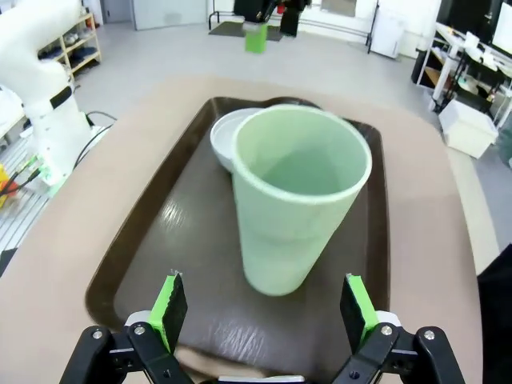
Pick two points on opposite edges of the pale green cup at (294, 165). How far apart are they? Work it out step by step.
Actual size: about 13.1 cm
Endpoints: (241, 252), (328, 112)
Apparent size = sqrt((328 - 241)^2 + (252 - 112)^2) = 165 px
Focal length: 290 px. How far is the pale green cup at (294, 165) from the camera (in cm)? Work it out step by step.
Depth = focal length * actual size / apparent size = 290 * 13.1 / 165 = 23.0 cm
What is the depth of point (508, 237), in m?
1.348
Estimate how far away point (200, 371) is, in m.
0.218
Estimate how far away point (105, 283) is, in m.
0.258
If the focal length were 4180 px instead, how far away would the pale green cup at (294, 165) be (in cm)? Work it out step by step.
Depth = focal length * actual size / apparent size = 4180 * 13.1 / 165 = 331.9 cm
